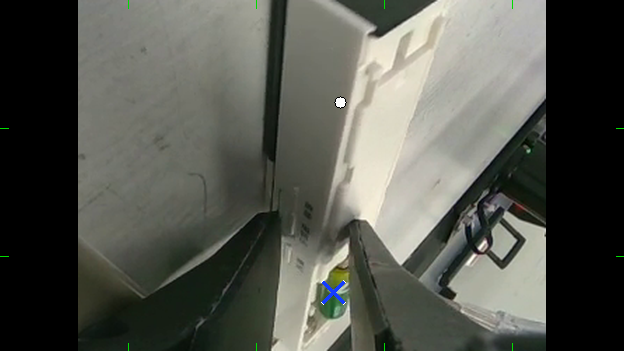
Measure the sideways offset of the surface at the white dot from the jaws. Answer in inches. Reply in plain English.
The left/right displacement of the surface at the white dot relative to the tool tip is 0.3 inches right.
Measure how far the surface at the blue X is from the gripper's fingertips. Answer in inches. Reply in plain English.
The surface at the blue X sits 1.3 inches from the gripper's fingertips.
